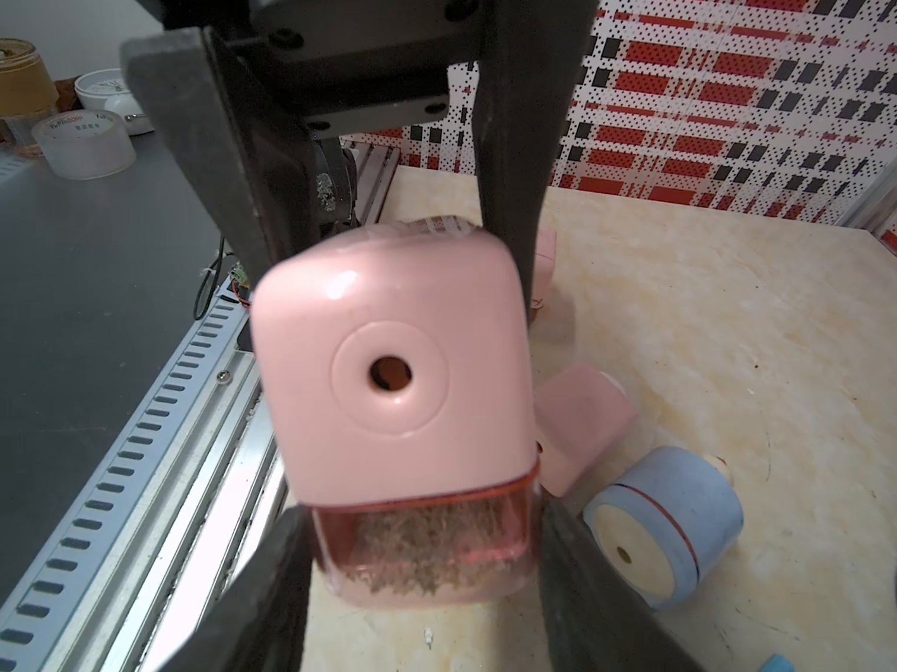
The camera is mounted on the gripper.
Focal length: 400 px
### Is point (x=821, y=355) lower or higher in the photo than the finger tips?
higher

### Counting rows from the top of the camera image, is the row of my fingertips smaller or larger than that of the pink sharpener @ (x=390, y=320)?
larger

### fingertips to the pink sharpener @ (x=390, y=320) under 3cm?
no

